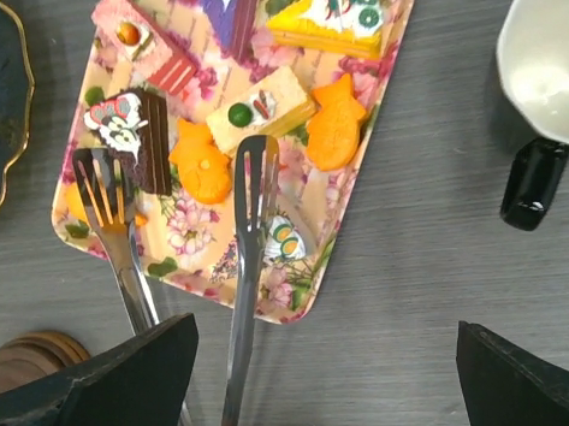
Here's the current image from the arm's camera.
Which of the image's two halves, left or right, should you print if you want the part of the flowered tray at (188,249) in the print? left
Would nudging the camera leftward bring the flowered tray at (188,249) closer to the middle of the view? yes
